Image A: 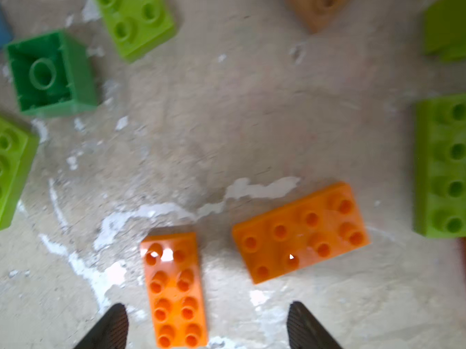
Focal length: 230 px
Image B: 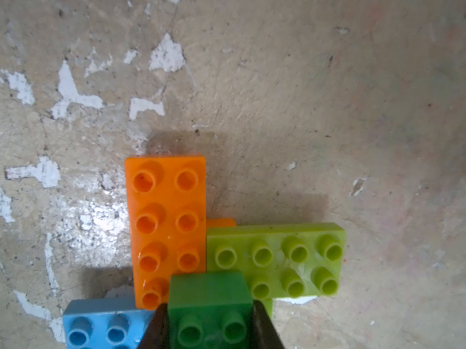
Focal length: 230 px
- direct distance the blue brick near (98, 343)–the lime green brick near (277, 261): 8.9 cm.
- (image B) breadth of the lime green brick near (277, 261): 3.1 cm.
